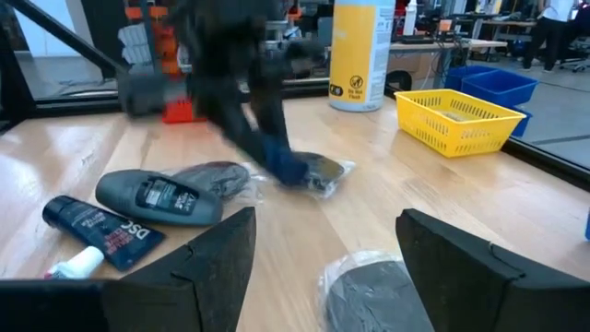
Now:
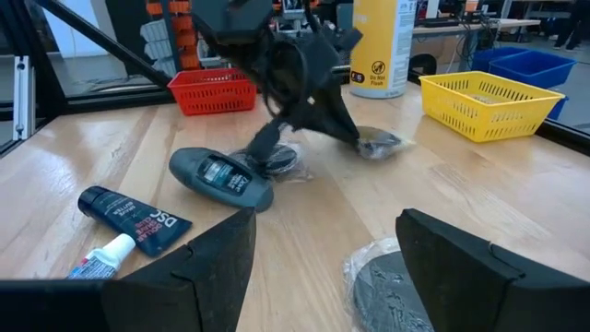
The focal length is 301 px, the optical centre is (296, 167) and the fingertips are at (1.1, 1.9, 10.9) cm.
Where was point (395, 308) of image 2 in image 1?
[366, 321]
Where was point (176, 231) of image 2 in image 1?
[148, 243]
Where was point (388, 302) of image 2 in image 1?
[359, 316]
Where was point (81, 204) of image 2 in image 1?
[46, 214]
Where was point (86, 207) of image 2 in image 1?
[51, 218]
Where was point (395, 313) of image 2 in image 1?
[366, 326]
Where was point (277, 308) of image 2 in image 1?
[249, 321]
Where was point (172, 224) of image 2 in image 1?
[144, 236]
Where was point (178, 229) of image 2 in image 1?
[150, 241]
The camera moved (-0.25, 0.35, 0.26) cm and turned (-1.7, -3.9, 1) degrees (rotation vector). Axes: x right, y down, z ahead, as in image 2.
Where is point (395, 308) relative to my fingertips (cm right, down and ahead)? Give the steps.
Match in image 1: (366, 321)
Lens distortion: small
With the camera's turn undone = (366, 321) rotated by (1.7, 3.9, -1) degrees = (389, 311)
Parallax in x = 389 - 395 = -6 px, too small to triangulate
Estimated depth ≈ 18.5 cm
Right of the camera ≈ 6.2 cm
Down from the camera ≈ 8.8 cm
Offset = (right, down, depth) - fingertips = (6.2, 8.8, 18.5) - (1.1, 1.9, 10.9) = (5.1, 6.9, 7.6) cm
Between the fingers? no
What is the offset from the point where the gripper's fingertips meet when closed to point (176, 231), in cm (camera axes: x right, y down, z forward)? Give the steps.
Match in image 1: (148, 243)
Lens distortion: small
With the camera's turn undone = (148, 243) rotated by (1.7, 3.9, -1) degrees = (175, 234)
Parallax in y = 234 - 231 = 3 px, too small to triangulate
Estimated depth ≈ 25.7 cm
Right of the camera = (x - centre x) * depth / focal length = (176 - 296) * 25.7 / 301 = -10.2 cm
Down from the camera = (y - centre y) * depth / focal length = (231 - 167) * 25.7 / 301 = 5.5 cm
Offset = (right, down, depth) - fingertips = (-10.2, 5.5, 25.7) - (1.1, 1.9, 10.9) = (-11.3, 3.6, 14.8) cm
Between the fingers? no
